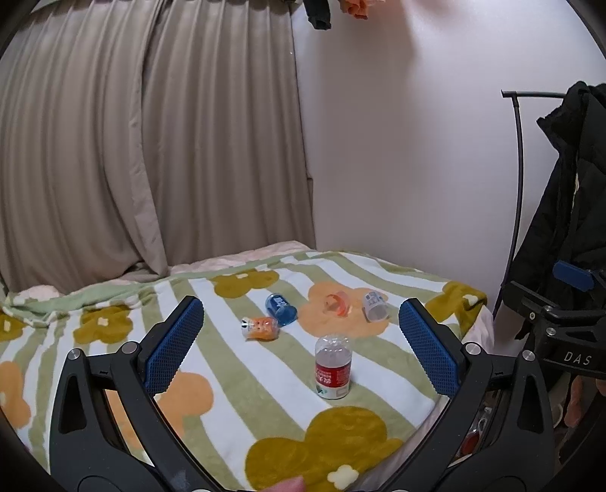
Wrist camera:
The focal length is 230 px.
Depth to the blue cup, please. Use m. Approx. 0.617 meters
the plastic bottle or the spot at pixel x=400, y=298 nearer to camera The plastic bottle
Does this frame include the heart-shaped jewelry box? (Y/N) N
